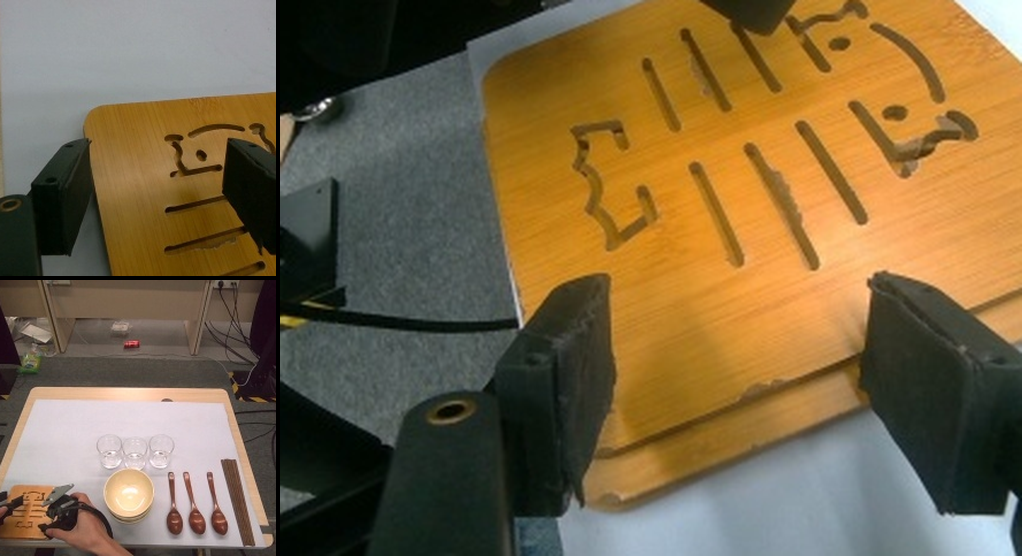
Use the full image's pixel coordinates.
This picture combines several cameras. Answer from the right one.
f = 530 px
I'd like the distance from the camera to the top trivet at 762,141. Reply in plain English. Relative to the camera, the top trivet at 762,141 sits at a depth of 13.9 centimeters.
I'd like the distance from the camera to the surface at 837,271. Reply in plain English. Relative to the camera, the surface at 837,271 sits at a depth of 11.6 centimeters.
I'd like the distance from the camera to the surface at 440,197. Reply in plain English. Relative to the camera, the surface at 440,197 sits at a depth of 112.5 centimeters.
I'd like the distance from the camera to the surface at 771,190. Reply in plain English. Relative to the camera, the surface at 771,190 sits at a depth of 13.1 centimeters.
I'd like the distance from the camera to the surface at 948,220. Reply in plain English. Relative to the camera, the surface at 948,220 sits at a depth of 11.4 centimeters.
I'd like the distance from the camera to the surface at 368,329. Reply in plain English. Relative to the camera, the surface at 368,329 sits at a depth of 99.4 centimeters.
